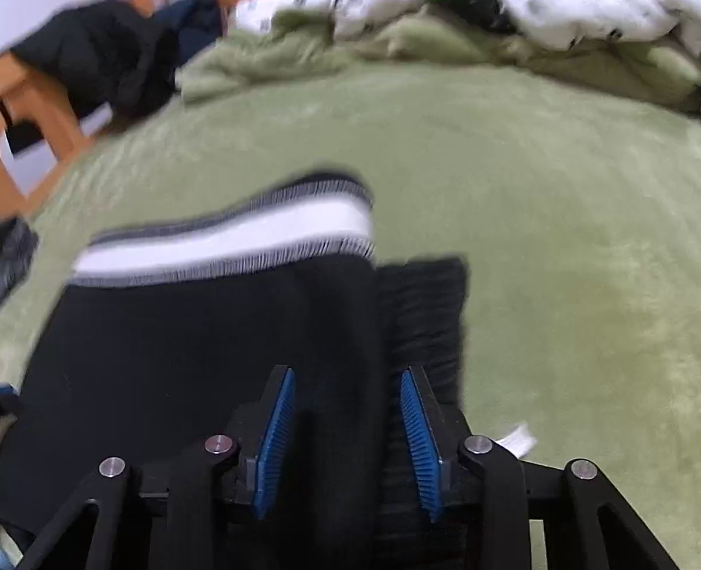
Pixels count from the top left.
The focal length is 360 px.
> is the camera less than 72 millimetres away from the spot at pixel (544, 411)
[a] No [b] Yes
a
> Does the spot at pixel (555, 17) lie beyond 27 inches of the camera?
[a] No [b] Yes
a
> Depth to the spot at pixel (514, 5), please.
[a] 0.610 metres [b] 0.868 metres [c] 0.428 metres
c
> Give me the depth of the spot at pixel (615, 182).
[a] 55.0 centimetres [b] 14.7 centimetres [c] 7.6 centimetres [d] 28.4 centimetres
d
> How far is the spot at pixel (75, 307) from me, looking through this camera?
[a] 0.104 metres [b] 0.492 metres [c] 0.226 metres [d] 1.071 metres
c
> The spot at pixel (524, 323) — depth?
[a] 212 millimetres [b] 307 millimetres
a
